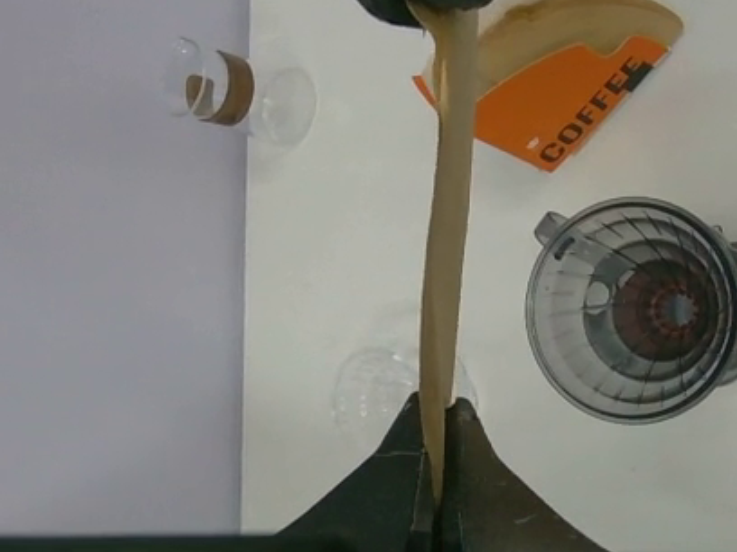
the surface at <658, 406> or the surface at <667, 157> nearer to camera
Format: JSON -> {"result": "surface at <658, 406>"}
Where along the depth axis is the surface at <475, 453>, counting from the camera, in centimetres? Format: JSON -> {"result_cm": 10.5}
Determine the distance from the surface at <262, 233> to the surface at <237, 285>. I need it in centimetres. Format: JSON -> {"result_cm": 7.4}
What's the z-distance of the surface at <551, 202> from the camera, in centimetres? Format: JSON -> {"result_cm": 57.6}
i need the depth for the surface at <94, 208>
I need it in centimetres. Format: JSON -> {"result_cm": 73.6}
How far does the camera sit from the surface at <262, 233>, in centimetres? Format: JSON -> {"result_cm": 82.9}
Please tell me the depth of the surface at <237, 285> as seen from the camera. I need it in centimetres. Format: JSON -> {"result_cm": 85.4}
